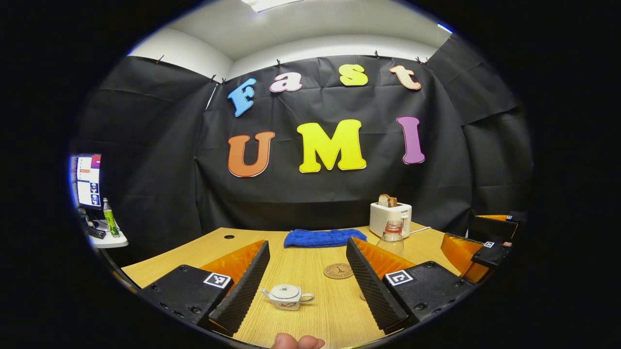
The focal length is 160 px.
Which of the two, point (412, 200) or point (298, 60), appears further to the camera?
point (298, 60)

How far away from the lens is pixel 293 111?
0.824 meters

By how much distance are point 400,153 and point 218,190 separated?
1044 millimetres

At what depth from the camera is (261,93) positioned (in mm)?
872

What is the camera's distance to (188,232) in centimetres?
66.4

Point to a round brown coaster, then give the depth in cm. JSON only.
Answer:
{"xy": [338, 270], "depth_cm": 36.2}

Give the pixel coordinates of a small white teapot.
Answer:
[287,296]

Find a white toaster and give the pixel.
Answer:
(390,218)

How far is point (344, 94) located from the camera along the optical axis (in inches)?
30.80

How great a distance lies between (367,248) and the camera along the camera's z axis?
118mm

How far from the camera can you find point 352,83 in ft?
2.557

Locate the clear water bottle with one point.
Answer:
(392,238)

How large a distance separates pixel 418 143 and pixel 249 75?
51.69 inches

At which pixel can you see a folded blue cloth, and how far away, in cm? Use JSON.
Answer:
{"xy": [324, 238], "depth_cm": 59.0}

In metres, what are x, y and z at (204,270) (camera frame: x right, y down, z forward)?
(-0.067, 0.067, 0.064)

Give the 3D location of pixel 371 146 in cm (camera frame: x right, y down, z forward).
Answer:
(31.8, -18.4, 73.3)

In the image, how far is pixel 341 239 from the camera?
1.870 feet

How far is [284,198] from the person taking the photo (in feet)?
2.508

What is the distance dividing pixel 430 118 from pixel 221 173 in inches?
51.82

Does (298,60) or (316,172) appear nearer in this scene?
(316,172)

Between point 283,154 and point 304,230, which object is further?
point 283,154

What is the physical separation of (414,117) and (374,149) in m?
0.357

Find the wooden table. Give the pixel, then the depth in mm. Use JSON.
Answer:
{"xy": [310, 271], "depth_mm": 371}
